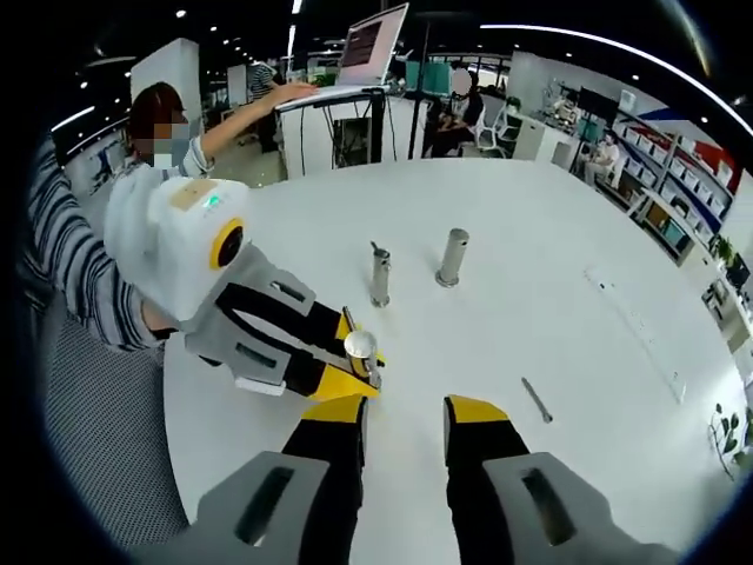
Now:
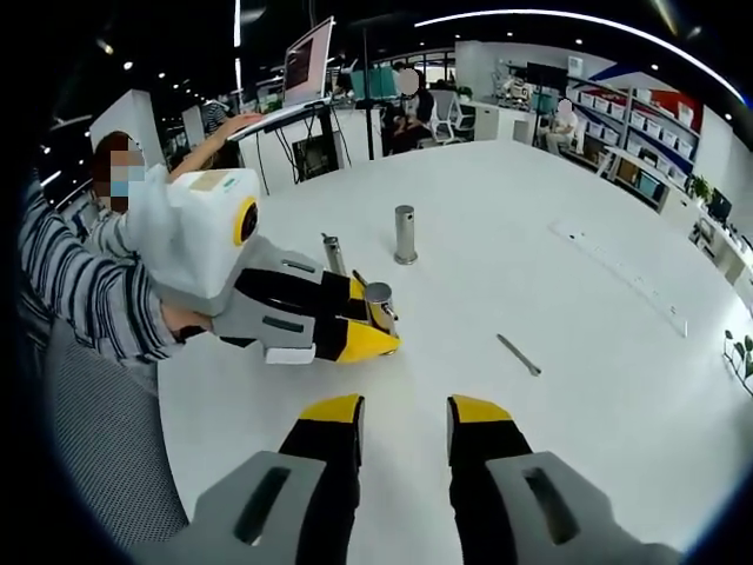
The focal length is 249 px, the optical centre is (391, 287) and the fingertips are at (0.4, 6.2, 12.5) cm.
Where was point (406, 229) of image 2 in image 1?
[455, 254]
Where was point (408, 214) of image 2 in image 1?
[463, 241]
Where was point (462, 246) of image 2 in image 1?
[503, 277]
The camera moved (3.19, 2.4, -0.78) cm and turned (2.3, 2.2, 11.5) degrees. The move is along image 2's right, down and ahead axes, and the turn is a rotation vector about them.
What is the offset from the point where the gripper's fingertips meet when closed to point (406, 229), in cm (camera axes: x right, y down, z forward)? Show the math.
In image 1: (455, 254)
Lens distortion: small
With the camera's turn undone = (455, 254) rotated by (-2.3, -2.2, -11.5) degrees = (438, 253)
Shift in x = 438 − 406 = 32 px
Pixels from centre = 438 − 391 = 47 px
Depth = (focal length × move right − pixels from centre × move ahead) / shift = (249 × 3.19 − 47 × (-0.78)) / 32 = (794.31 − (-36.66)) / 32 = 830.97 / 32 = 26.0 cm
Right of the camera = (x − centre x) × depth / focal length = (406 − 391) × 26.0 / 249 = 1.6 cm
Down from the camera = (y − centre y) × depth / focal length = (229 − 287) × 26.0 / 249 = -6.1 cm
Offset = (right, down, depth) − fingertips = (1.6, -6.1, 26.0) − (0.4, 6.2, 12.5) = (1.2, -12.3, 13.5) cm
Is that point where the fingertips would close? no
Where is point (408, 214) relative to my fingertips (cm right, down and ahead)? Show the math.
In image 1: (463, 241)
Lens distortion: small
With the camera's turn undone = (463, 241) rotated by (-2.3, -2.2, -11.5) degrees = (443, 239)
Shift in x = 443 − 408 = 35 px
Pixels from centre = 443 − 391 = 52 px
Depth = (focal length × move right − pixels from centre × move ahead) / shift = (249 × 3.19 − 52 × (-0.78)) / 35 = (794.31 − (-40.56)) / 35 = 834.87 / 35 = 23.9 cm
Right of the camera ≈ 1.7 cm
Down from the camera ≈ -7.2 cm
Offset = (right, down, depth) − fingertips = (1.7, -7.2, 23.9) − (0.4, 6.2, 12.5) = (1.3, -13.4, 11.4) cm
Is that point where the fingertips would close? no
